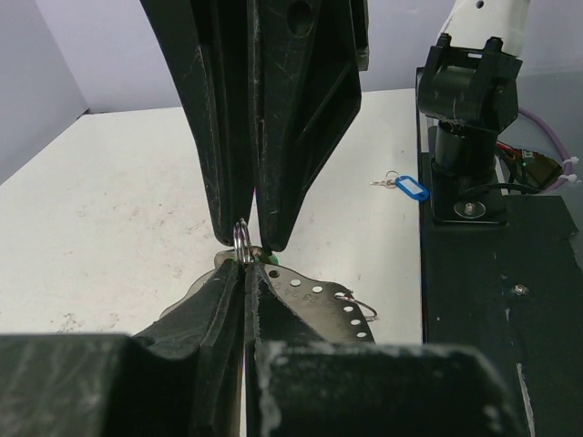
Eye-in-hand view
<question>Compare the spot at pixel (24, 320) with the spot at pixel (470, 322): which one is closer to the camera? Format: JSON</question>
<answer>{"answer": "spot at pixel (470, 322)"}</answer>
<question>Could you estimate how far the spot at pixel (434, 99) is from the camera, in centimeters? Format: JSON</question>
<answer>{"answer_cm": 40.7}</answer>
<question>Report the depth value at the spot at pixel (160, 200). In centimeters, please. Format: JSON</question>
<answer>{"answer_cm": 54.8}</answer>
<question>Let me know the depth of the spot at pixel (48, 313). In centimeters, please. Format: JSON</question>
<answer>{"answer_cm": 41.4}</answer>
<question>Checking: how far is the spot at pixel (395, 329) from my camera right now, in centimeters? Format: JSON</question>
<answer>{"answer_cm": 34.7}</answer>
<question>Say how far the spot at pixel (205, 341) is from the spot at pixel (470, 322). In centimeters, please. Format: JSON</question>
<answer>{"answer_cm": 32.1}</answer>
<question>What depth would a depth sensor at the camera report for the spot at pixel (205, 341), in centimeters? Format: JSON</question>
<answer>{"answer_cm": 7.3}</answer>
